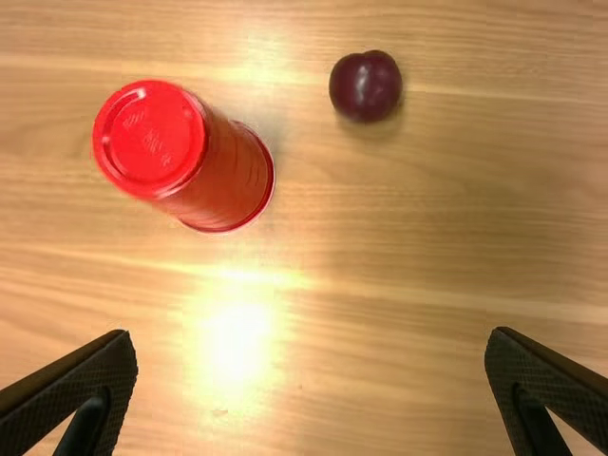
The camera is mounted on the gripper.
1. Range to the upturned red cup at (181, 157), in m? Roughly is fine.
0.19 m or so.
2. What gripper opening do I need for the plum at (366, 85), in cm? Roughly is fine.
Maybe 5 cm.
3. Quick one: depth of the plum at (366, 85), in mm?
Its depth is about 256 mm.
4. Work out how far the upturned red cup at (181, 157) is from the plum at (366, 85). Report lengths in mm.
138 mm
